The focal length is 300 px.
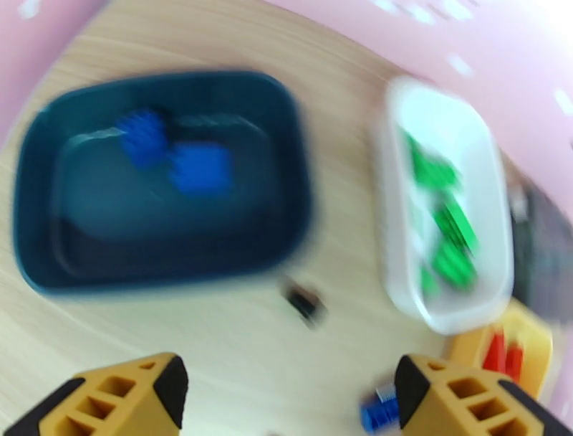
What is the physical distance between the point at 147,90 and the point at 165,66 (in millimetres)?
87

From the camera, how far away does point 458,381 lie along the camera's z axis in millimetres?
69

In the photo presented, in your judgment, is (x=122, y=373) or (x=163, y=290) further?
(x=163, y=290)

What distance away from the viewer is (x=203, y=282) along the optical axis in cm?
18.3

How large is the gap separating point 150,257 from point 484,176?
376 mm

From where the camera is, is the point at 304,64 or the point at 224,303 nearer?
the point at 224,303

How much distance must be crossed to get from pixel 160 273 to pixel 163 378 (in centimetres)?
17.4

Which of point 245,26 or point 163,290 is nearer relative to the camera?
point 163,290

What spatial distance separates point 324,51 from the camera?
0.322 m

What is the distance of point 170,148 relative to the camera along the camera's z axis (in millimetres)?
251

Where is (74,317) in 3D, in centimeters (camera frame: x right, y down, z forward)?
(-19.3, 8.4, 20.6)

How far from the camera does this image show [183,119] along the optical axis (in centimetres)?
25.5

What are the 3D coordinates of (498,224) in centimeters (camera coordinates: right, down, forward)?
(24.6, 0.1, 28.7)

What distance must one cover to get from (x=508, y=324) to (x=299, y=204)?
344 millimetres

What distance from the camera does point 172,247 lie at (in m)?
0.240

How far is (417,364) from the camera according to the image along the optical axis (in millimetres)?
80

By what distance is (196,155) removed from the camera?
0.226 metres

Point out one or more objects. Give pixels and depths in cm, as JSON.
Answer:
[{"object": "teal tray", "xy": [287, 143], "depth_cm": 24.3}]
